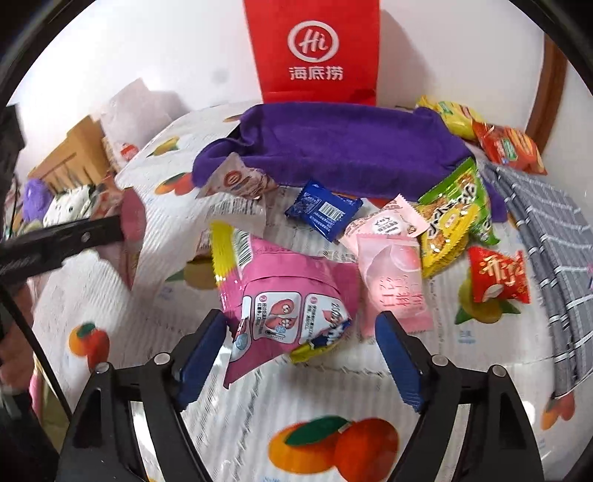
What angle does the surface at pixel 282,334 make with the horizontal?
50°
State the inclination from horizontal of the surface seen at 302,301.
30°
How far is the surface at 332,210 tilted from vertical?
83°
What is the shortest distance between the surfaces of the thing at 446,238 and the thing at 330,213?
5.3 centimeters
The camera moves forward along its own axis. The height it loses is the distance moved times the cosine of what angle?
39°
